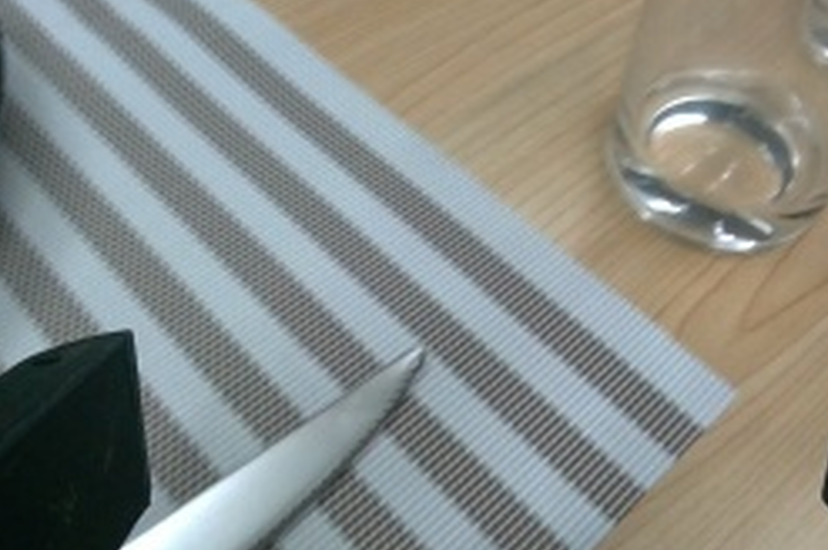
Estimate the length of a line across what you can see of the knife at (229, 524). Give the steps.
Actual size: about 1.5 cm
Endpoints: (202, 496), (250, 547)
Size in the image = sqrt((250 - 202)^2 + (547 - 496)^2) = 70 px
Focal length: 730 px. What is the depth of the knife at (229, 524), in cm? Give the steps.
Distance from the camera = focal length * actual size / size in the image = 730 * 1.5 / 70 = 15.6 cm
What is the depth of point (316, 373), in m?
0.18
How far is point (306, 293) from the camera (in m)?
0.19
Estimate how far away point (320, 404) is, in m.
0.17
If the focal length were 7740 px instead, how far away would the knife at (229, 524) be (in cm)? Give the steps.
Distance from the camera = focal length * actual size / size in the image = 7740 * 1.5 / 70 = 165.9 cm
